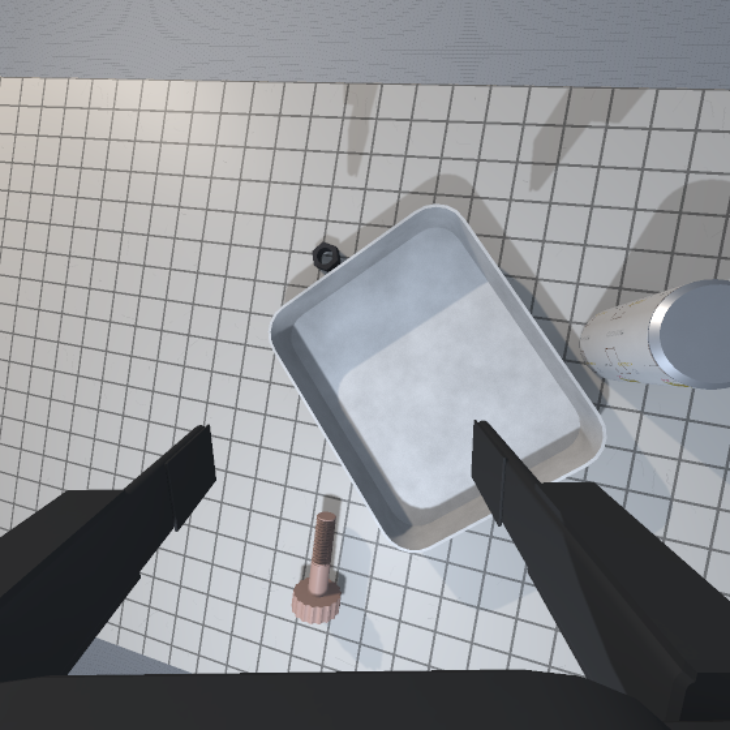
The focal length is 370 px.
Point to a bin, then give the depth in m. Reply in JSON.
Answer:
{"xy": [426, 377], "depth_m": 0.368}

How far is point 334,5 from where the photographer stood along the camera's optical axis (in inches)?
47.13

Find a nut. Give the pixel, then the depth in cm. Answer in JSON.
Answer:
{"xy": [320, 253], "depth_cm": 38.4}

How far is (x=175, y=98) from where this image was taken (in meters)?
0.425

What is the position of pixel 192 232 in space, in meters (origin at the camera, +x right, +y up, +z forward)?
(-0.197, 0.151, 0.422)

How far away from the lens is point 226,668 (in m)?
0.416

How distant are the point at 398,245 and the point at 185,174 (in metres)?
0.264

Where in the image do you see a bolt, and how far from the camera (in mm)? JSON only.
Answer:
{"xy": [318, 592], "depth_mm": 359}

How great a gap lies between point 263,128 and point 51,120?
0.948ft

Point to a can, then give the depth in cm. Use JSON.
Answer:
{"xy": [665, 338], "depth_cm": 22.2}

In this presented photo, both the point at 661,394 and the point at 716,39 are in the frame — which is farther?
the point at 716,39

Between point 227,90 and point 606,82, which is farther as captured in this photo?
point 606,82

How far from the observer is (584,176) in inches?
13.44

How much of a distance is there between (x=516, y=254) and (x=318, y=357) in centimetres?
22.0

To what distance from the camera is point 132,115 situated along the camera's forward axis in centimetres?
43.7

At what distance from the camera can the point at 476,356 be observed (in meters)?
0.358

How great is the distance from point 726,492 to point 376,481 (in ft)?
1.009

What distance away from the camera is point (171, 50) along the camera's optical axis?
51.82 inches

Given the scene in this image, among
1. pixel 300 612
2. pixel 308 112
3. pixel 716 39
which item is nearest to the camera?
pixel 300 612

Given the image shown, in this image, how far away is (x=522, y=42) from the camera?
3.561 feet

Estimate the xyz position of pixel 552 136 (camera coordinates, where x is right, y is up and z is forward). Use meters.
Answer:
(0.175, 0.214, 0.347)
